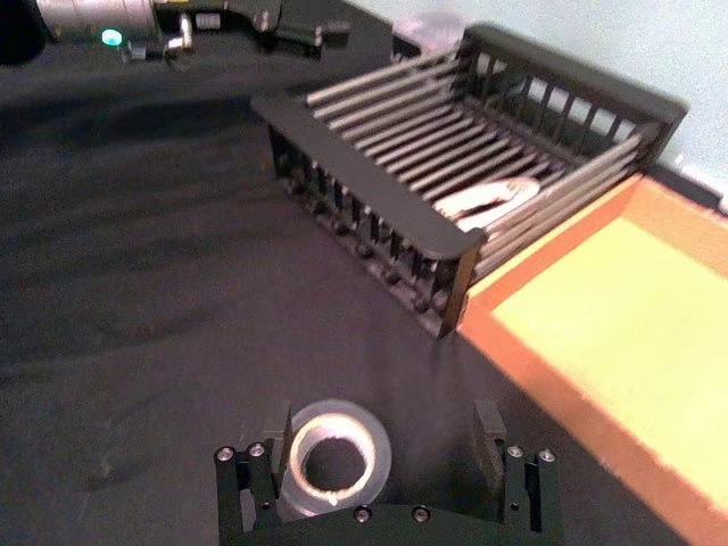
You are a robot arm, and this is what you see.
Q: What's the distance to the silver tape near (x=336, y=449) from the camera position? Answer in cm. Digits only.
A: 24.8
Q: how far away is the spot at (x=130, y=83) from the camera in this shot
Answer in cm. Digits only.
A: 53.8
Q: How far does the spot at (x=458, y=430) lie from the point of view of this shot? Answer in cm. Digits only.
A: 25.4
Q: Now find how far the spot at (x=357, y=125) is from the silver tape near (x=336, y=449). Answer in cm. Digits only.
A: 29.7
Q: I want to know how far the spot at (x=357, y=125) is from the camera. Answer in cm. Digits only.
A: 42.3
